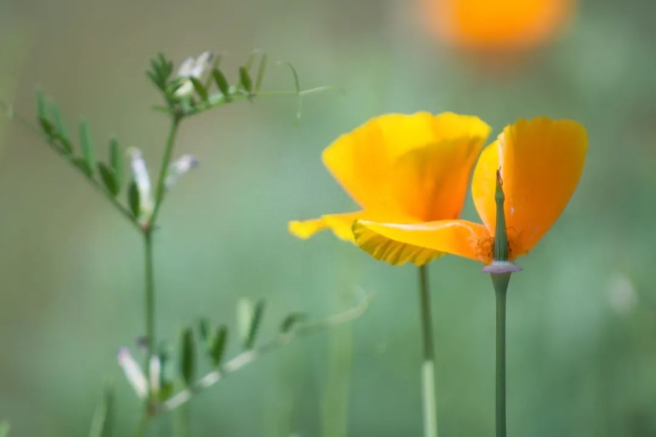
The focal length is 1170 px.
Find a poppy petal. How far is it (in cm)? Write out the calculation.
Location: (384, 150)
Edges: (337, 179), (476, 117)
Span in the image = sqrt((476 - 337)**2 + (179 - 117)**2) = 152 px
Real span ~ 3.1 cm
Distance = focal length * real span / span in the image = 1170 * 3.1 / 152 = 23.9 cm
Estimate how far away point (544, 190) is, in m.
0.21
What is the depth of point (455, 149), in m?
0.23
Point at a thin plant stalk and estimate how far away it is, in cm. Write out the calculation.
Location: (149, 260)
Edges: (147, 422), (175, 113)
Span in the image = sqrt((175 - 147)**2 + (422 - 113)**2) = 310 px
Real span ~ 6.7 cm
Distance = focal length * real span / span in the image = 1170 * 6.7 / 310 = 25.3 cm
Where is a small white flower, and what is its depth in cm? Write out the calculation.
Location: (141, 183)
Edges: (134, 147), (147, 221)
Span in the image = sqrt((147 - 134)**2 + (221 - 147)**2) = 75 px
Real span ~ 1.7 cm
Distance = focal length * real span / span in the image = 1170 * 1.7 / 75 = 26.5 cm
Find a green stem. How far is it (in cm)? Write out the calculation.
Location: (149, 307)
Edges: (149, 230), (149, 413)
Span in the image = 413 - 230 = 183 px
Real span ~ 4.0 cm
Distance = focal length * real span / span in the image = 1170 * 4.0 / 183 = 25.6 cm
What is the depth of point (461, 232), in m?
0.22
